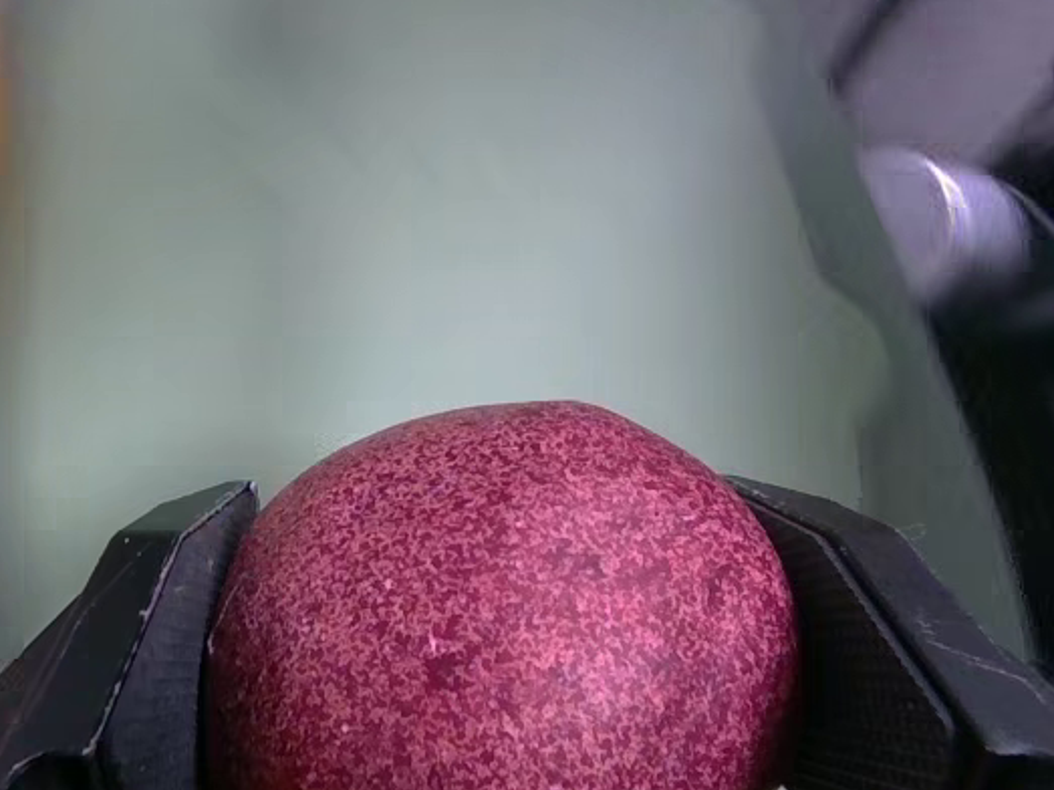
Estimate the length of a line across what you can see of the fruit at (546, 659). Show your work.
True span ≈ 5.4 cm
Edges: (208, 659), (797, 659)
Span in pixels = 797 - 208 = 589 px
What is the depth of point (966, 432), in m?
0.140
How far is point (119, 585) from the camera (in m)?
0.071
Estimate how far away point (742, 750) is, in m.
0.066
